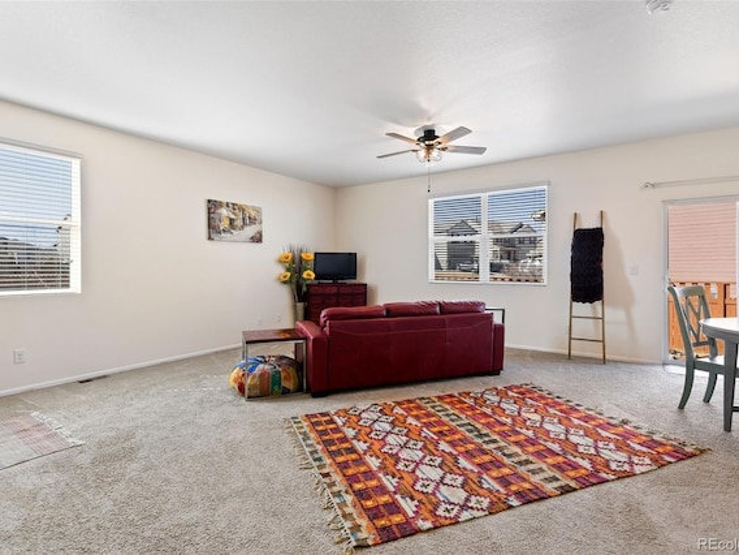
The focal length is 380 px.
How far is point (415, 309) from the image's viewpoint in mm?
3687

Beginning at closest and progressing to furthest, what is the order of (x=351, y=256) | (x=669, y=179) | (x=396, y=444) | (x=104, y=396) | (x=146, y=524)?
(x=146, y=524), (x=396, y=444), (x=104, y=396), (x=669, y=179), (x=351, y=256)

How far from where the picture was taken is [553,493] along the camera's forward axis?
1911 mm

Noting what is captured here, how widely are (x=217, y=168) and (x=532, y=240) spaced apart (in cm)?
443

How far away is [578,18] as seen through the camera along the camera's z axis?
2.27 m

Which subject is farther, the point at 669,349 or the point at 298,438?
the point at 669,349

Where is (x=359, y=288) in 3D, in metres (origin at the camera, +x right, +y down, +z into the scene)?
(-0.17, 0.19, 6.49)

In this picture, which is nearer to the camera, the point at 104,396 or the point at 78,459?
the point at 78,459

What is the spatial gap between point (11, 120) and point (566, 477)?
16.6ft

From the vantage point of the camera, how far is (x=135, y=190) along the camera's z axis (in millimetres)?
4289

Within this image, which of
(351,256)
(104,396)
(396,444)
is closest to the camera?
(396,444)

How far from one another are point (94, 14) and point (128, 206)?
2399 millimetres

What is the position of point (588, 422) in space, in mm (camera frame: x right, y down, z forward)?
(1577, 1044, 2787)

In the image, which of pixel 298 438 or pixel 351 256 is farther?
pixel 351 256

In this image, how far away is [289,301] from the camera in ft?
20.6

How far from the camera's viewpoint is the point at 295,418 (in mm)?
2858

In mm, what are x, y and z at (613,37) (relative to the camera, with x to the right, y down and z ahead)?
(1538, -1515, 2444)

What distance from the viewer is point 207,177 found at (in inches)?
198

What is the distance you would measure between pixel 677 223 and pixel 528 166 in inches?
71.9

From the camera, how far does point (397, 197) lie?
6454mm

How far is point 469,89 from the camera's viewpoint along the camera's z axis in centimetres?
315

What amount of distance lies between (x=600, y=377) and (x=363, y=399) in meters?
2.52

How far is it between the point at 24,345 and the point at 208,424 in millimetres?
2148
